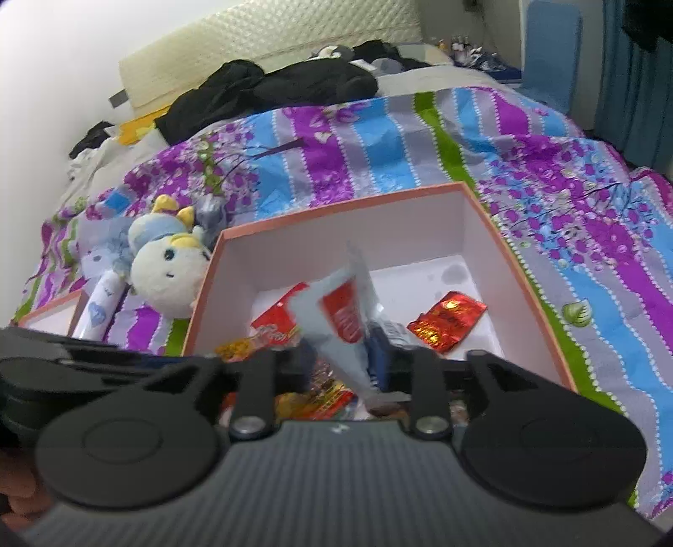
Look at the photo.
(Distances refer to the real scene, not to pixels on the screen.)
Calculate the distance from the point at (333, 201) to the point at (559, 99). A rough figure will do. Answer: 132 centimeters
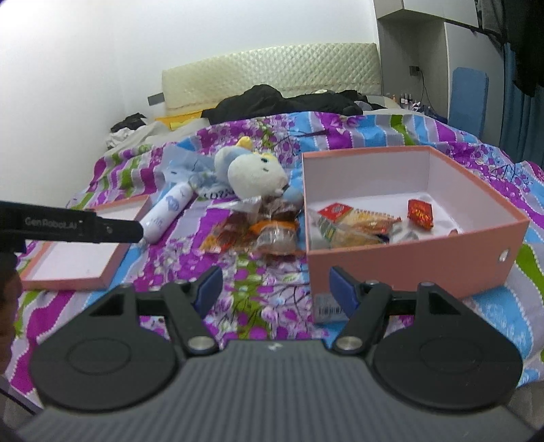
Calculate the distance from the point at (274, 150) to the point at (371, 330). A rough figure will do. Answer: 72 centimeters
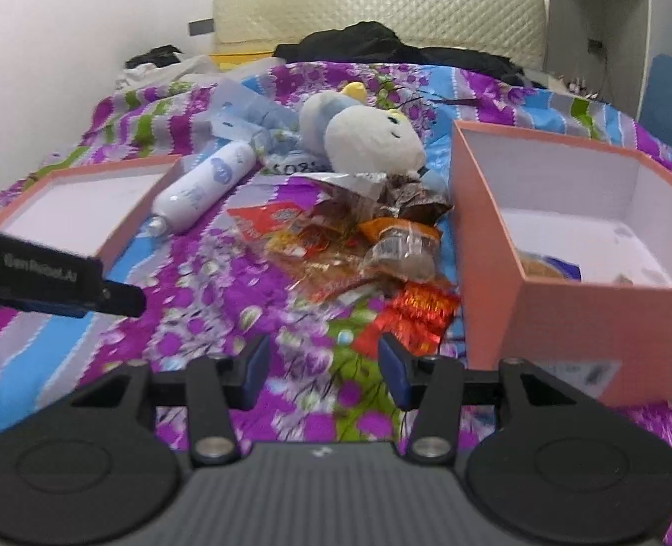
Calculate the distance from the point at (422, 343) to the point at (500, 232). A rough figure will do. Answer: 11 centimeters
